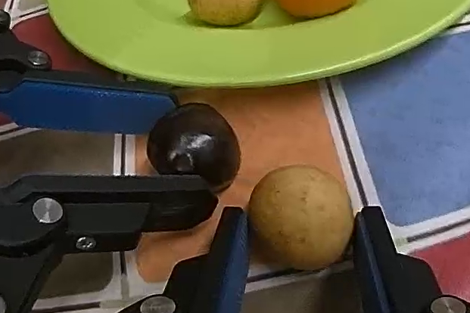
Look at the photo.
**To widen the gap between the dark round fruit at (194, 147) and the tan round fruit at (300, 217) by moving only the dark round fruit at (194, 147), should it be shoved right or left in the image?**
Left

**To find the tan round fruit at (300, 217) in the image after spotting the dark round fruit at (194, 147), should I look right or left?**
Right

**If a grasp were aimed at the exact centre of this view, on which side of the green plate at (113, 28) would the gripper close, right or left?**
Right

